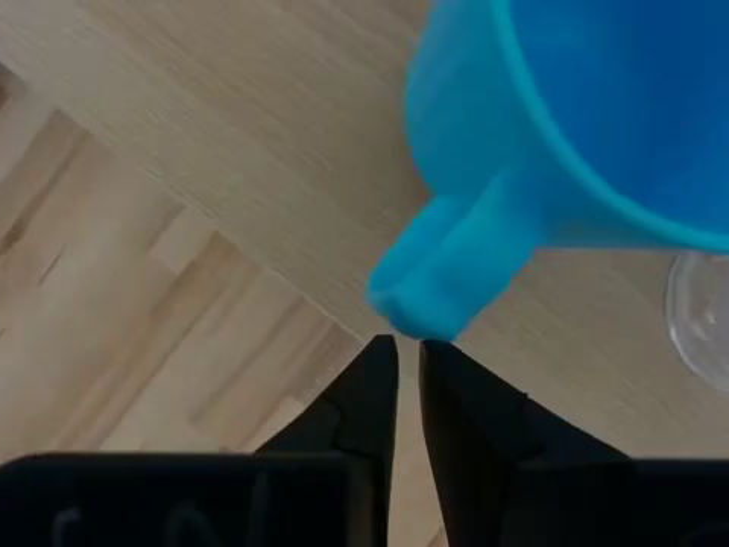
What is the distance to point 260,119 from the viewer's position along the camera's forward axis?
0.510 ft

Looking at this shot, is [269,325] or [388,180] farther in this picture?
[269,325]

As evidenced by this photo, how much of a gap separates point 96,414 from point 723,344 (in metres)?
0.324

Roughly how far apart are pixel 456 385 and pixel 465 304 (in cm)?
2.1

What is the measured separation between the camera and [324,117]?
157 mm

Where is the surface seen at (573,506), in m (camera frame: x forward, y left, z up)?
(0.043, -0.019, -0.021)

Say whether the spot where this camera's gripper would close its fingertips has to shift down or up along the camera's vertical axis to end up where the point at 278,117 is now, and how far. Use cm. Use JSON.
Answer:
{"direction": "up", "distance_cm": 6.9}

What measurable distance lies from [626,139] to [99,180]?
0.280m

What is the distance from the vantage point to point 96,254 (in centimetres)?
29.5

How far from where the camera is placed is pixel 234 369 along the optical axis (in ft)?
1.001

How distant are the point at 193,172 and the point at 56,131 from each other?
0.642 feet

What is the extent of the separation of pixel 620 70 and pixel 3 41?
18.7cm

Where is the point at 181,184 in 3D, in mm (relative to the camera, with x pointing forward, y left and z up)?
(156, 58, 28)

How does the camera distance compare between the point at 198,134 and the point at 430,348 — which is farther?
the point at 198,134

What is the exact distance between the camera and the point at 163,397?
0.302 m

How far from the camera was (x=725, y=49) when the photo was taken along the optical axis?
12.4 cm

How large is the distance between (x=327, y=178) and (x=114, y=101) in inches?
2.74

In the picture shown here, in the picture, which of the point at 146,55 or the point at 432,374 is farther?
the point at 146,55

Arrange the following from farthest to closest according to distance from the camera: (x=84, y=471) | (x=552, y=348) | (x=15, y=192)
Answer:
(x=15, y=192), (x=552, y=348), (x=84, y=471)

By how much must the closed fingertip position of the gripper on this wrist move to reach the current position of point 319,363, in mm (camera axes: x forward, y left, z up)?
(200, 39, -37)

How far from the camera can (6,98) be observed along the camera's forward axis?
0.951 ft

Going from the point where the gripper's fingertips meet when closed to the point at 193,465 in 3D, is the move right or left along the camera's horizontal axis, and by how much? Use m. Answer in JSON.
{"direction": "left", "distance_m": 0.023}

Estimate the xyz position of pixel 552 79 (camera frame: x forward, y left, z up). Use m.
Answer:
(0.149, -0.057, 0.059)

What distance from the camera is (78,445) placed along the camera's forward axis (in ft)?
0.979

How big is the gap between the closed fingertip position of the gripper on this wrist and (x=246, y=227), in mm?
77

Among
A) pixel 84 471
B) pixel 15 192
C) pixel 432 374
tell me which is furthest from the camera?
pixel 15 192

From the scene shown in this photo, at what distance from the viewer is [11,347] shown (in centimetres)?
29.3
